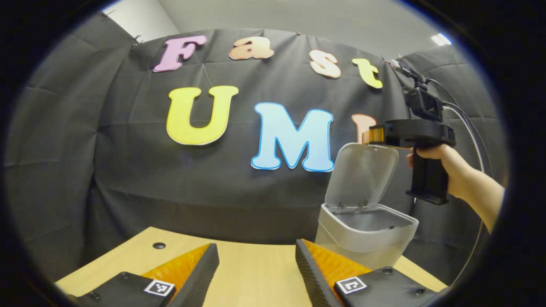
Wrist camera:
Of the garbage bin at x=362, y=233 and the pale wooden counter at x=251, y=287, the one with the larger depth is the pale wooden counter.
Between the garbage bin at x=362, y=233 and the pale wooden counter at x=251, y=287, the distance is 15.6 inches.
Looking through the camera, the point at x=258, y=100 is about 30.3 inches away.
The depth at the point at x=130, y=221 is 23.6 inches.
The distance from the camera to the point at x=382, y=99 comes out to 35.7 inches.
